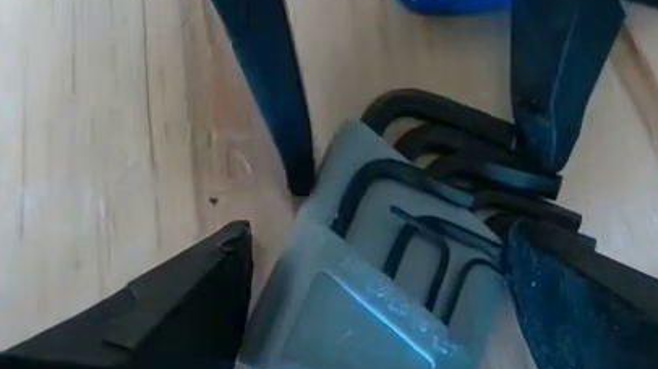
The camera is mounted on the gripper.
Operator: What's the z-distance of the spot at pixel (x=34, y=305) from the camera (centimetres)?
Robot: 10.4
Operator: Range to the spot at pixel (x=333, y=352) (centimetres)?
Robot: 9.4
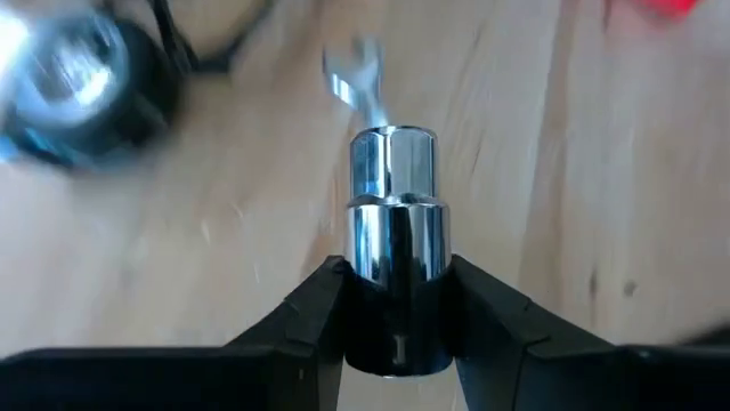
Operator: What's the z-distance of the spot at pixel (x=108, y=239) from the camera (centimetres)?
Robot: 16.0
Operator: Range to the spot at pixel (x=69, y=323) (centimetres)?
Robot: 15.0
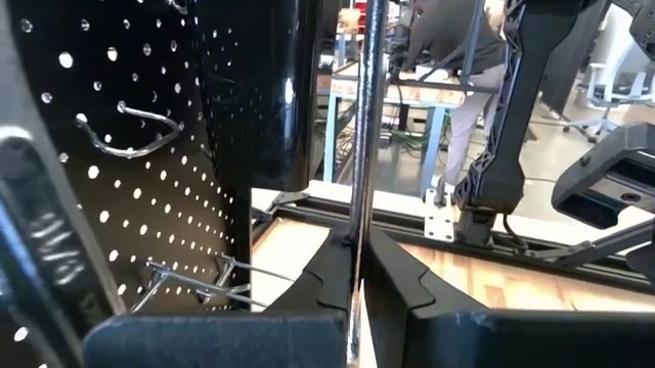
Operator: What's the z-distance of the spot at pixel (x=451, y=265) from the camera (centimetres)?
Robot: 55.1
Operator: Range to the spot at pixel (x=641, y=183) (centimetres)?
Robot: 13.4
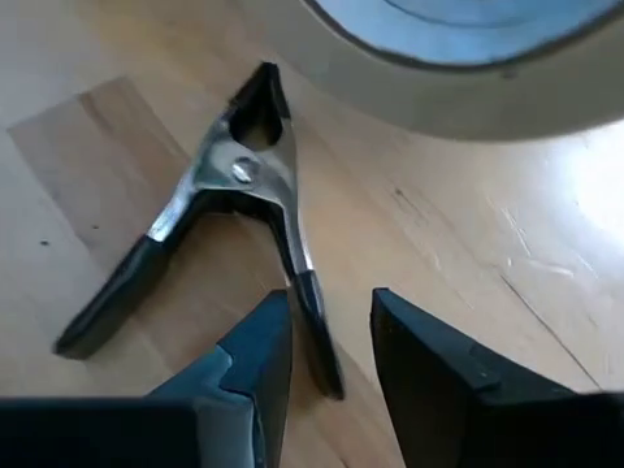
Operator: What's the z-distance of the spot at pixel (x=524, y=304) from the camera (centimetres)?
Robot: 15.1
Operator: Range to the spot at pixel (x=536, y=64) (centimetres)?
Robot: 8.7
